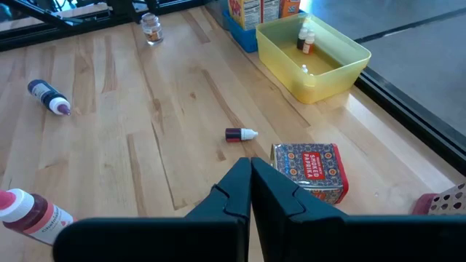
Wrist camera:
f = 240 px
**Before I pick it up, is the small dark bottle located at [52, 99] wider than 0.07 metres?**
no

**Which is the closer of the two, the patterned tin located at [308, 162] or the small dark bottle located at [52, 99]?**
The patterned tin, I think.

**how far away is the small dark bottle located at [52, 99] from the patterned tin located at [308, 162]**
My estimate is 42.1 centimetres.

